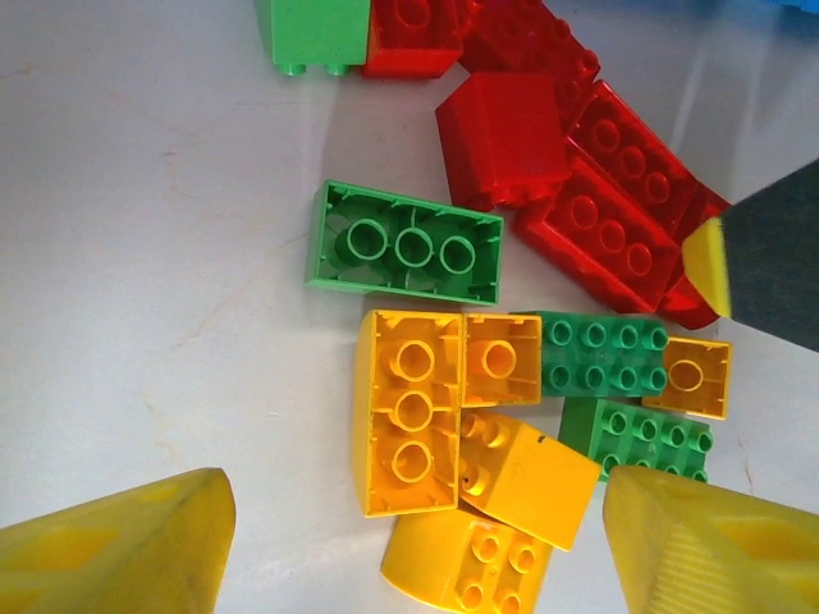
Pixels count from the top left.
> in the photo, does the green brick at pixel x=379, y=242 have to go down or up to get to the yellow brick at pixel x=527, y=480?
down
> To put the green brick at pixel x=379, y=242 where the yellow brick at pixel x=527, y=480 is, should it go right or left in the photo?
right
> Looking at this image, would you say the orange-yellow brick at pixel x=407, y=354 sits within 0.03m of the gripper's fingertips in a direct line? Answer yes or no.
no
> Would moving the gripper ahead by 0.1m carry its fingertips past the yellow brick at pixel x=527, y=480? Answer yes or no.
yes
